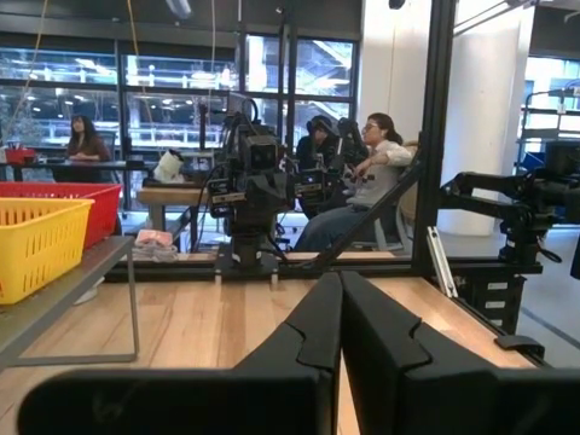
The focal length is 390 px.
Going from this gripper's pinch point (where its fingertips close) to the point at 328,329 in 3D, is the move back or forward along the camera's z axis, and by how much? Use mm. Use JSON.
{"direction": "back", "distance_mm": 38}

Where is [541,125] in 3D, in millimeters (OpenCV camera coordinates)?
(2852, -1046, 4278)

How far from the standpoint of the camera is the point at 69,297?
294 millimetres

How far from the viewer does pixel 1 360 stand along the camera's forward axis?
21.0cm

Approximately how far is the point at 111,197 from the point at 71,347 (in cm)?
22.0

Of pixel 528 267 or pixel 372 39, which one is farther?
pixel 372 39

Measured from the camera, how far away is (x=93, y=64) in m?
4.00

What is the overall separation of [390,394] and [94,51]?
470.6 centimetres

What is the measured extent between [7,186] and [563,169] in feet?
3.01

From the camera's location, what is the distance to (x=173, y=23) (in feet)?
13.07

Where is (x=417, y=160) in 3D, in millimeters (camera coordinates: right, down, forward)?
(253, -113, 765)

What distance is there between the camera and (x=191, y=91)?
13.297ft

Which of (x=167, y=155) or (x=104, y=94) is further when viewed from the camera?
(x=104, y=94)

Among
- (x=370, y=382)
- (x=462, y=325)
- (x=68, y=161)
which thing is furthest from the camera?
(x=68, y=161)

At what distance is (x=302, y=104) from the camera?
165.90 inches

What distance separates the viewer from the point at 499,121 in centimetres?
392.1

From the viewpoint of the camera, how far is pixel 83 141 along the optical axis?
3.65 metres

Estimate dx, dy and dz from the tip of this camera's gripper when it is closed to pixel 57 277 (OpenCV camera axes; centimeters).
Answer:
(-19.9, 2.7, 20.7)

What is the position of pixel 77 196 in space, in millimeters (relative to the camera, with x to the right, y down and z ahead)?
(-243, -24, 457)

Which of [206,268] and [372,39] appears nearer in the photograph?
[206,268]

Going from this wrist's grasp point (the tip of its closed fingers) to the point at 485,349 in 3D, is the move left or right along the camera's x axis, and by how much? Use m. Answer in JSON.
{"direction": "right", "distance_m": 0.249}

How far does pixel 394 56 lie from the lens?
13.224ft

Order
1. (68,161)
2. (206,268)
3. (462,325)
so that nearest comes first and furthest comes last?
(462,325)
(206,268)
(68,161)

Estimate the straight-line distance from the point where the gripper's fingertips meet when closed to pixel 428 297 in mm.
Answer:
642

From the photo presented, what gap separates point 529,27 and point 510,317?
418.0 centimetres

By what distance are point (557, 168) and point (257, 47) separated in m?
3.81

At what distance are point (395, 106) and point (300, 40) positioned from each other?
1.23 m
